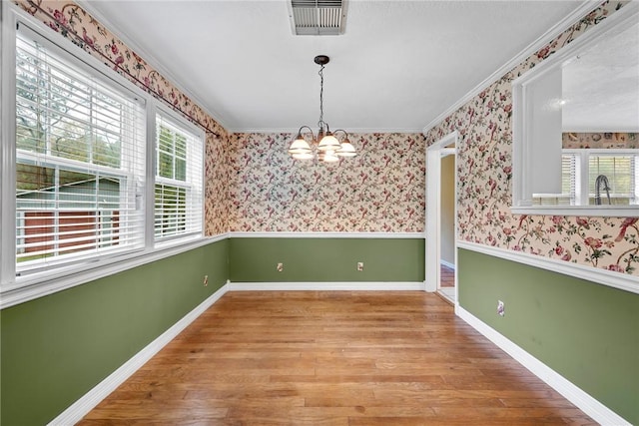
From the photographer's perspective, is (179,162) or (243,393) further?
(179,162)

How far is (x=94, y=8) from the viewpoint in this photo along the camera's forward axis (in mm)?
1739

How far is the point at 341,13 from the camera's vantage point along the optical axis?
1.75 m

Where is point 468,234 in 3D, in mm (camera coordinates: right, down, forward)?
(1661, 244, 3143)

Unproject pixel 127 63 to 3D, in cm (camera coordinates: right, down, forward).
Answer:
(-142, -111, 209)

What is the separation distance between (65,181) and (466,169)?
11.4 ft

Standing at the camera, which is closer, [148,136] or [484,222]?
[148,136]

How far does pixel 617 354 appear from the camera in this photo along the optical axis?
62.7 inches

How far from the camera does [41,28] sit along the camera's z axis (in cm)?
145

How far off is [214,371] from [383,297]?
249cm

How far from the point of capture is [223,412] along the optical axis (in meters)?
1.74

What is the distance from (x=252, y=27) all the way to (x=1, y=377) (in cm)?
231

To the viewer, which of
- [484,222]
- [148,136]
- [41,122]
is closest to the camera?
[41,122]

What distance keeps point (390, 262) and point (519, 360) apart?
7.07 feet

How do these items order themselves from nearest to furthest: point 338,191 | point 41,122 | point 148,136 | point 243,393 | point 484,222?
point 41,122
point 243,393
point 148,136
point 484,222
point 338,191

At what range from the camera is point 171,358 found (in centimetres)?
234

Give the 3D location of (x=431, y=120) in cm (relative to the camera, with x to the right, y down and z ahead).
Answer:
(155, -128, 390)

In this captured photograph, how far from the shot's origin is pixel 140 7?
1.74 metres

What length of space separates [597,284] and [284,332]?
245cm

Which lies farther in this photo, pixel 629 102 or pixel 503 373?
pixel 629 102

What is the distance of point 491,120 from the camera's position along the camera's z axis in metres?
2.67

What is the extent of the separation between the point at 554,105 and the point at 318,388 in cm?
276

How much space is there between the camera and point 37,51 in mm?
1471
